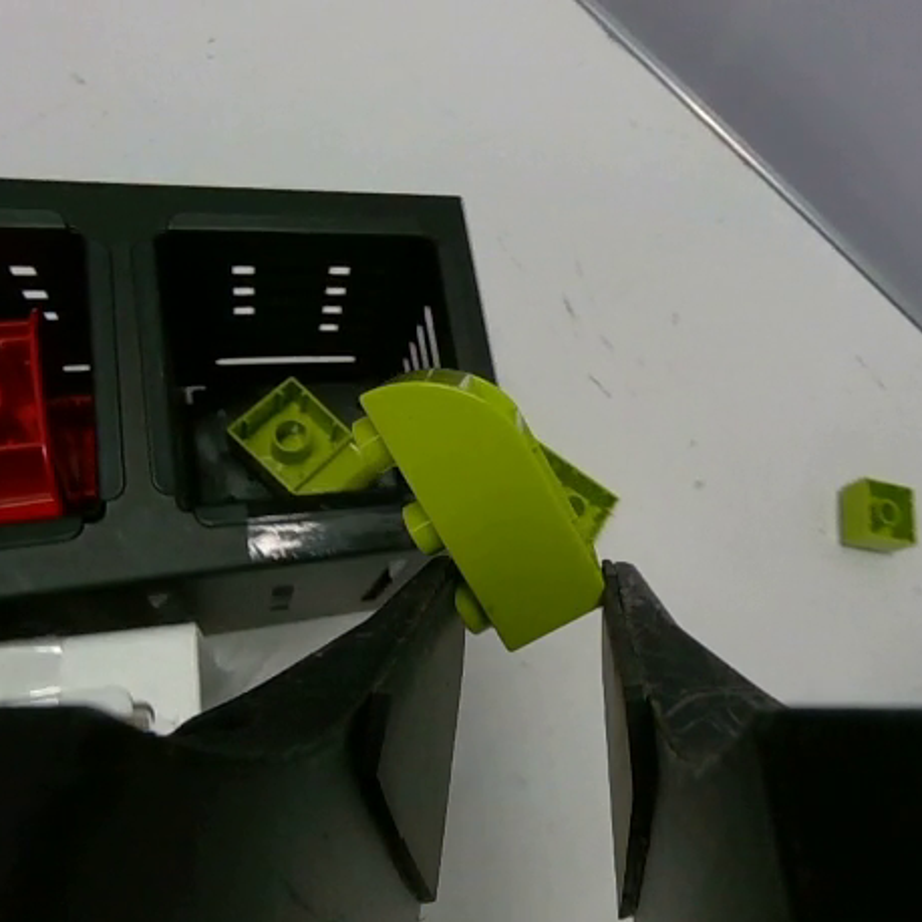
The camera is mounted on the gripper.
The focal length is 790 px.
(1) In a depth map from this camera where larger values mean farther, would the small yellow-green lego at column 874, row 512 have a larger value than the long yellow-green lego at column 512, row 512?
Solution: Yes.
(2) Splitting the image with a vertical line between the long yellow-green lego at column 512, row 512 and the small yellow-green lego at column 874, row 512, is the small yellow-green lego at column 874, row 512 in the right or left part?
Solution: Right.
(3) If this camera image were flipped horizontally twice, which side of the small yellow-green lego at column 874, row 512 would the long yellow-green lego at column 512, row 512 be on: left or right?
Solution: Left.
